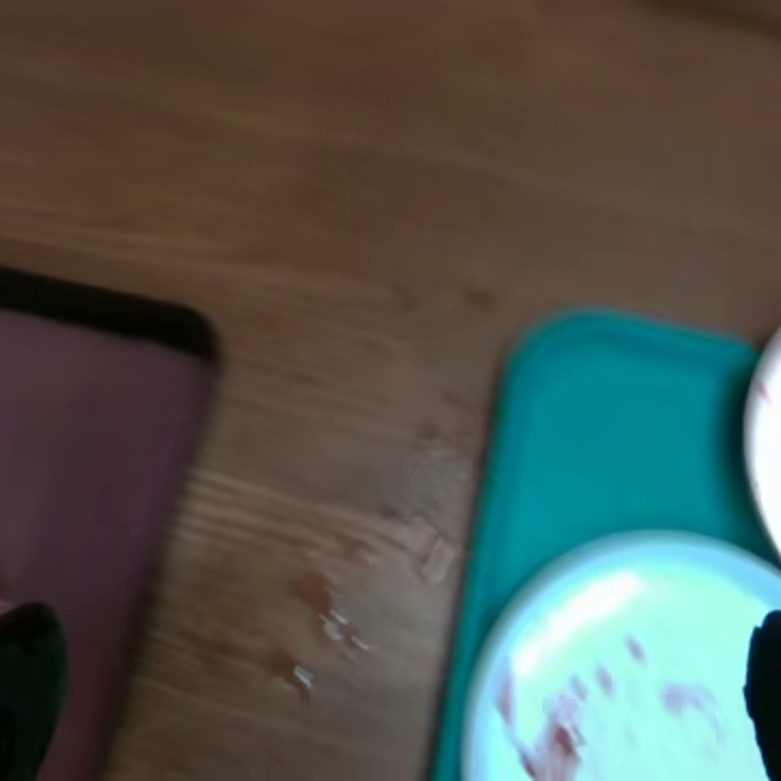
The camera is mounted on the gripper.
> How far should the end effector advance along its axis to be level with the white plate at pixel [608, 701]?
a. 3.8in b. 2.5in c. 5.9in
c
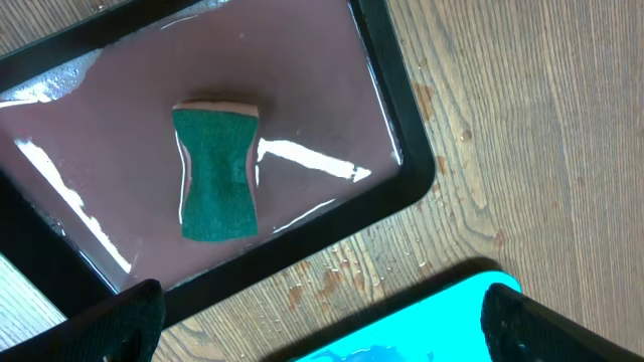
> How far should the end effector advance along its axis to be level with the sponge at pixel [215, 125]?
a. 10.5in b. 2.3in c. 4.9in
c
